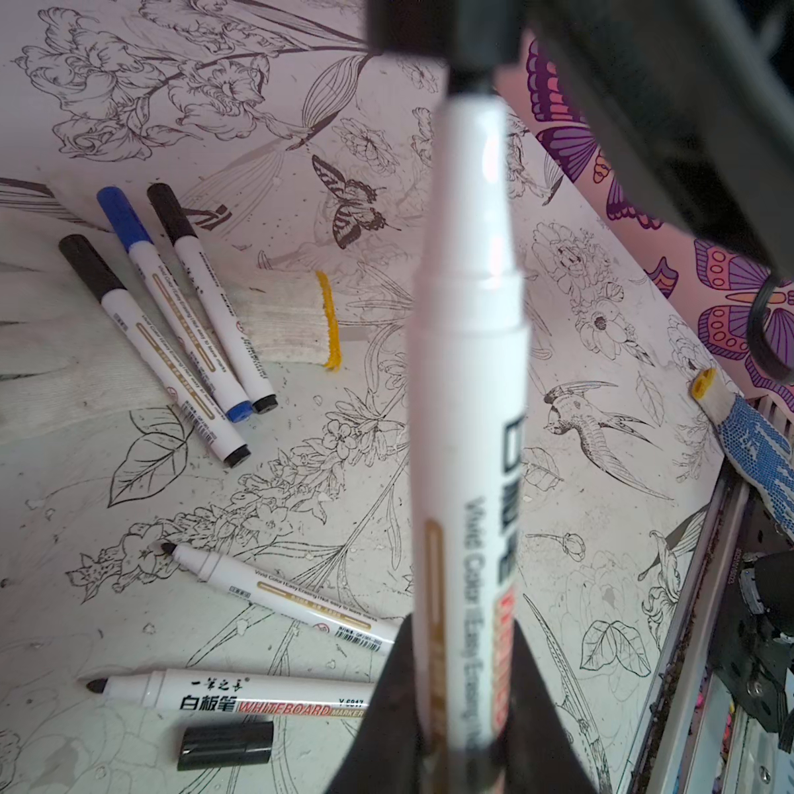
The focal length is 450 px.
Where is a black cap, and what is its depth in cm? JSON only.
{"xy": [213, 746], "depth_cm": 17.9}
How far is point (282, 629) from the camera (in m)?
0.22
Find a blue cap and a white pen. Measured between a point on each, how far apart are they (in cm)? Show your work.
Blue cap: at (129, 229), depth ≈ 24.0 cm
White pen: at (235, 343), depth ≈ 24.7 cm
Gap in the image plane ≈ 7.8 cm
Depth gap = 24.7 - 24.0 = 0.7 cm
Distance = √(gap in the image plane² + depth gap²) = √(7.8² + 0.7²) = 7.8 cm
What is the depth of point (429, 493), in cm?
4.9
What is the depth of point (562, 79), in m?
0.05
